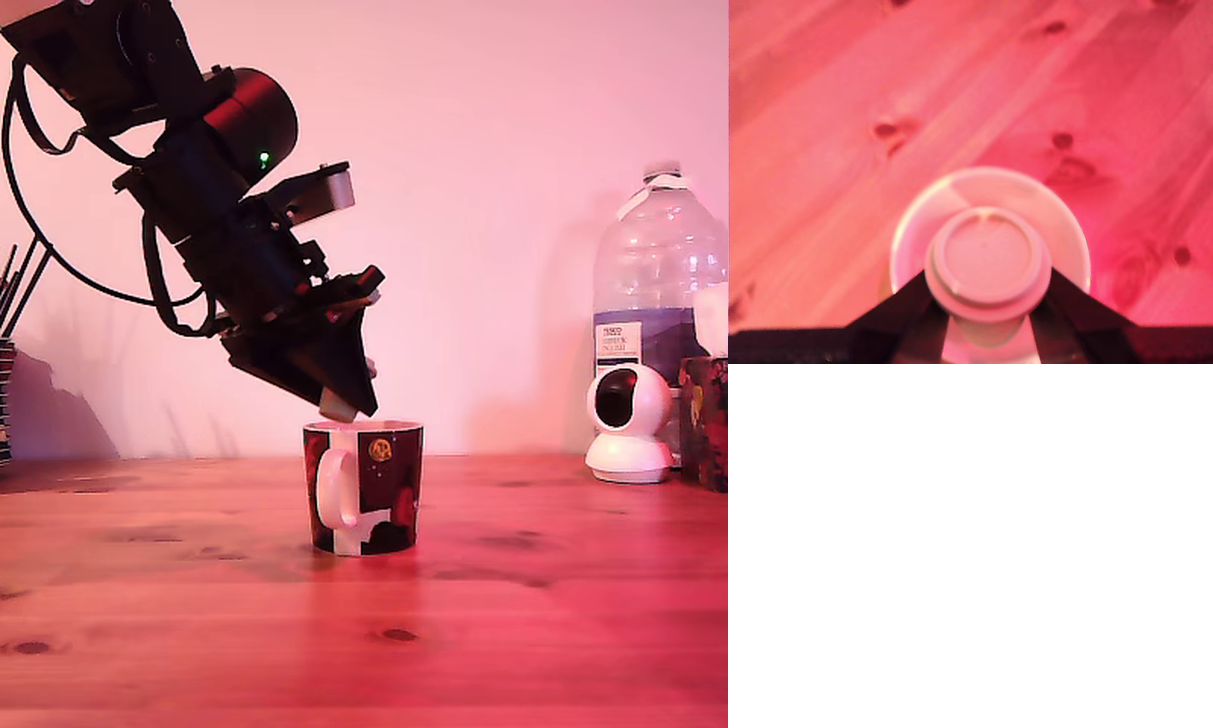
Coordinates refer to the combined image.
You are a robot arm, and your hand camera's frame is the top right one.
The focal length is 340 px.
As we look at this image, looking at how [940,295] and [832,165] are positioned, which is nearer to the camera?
[940,295]

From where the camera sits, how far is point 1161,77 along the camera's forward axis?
272 mm

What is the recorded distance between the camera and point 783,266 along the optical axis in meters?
0.211

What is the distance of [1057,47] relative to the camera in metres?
0.279

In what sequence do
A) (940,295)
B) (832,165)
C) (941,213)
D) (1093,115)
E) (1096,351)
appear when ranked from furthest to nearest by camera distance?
(1093,115) > (832,165) > (941,213) > (940,295) > (1096,351)

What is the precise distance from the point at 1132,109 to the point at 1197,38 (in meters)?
0.099

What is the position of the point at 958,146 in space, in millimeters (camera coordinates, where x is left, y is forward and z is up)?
(8, 244, 25)

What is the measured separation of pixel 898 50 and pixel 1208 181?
0.247 meters

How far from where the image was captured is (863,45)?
10.70 inches

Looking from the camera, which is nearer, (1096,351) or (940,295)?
(1096,351)

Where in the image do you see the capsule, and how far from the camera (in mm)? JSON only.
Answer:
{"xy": [985, 261], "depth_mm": 93}

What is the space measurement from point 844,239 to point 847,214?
0.66 inches

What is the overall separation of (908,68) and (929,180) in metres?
0.095

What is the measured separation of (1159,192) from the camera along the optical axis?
0.238 meters

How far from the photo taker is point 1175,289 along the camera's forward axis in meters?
0.215

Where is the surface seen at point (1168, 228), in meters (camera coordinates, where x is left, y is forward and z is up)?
(-0.131, 0.229, -0.030)

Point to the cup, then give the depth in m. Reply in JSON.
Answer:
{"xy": [1062, 220], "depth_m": 0.150}

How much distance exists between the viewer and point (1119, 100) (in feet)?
0.862

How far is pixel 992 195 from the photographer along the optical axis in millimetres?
160
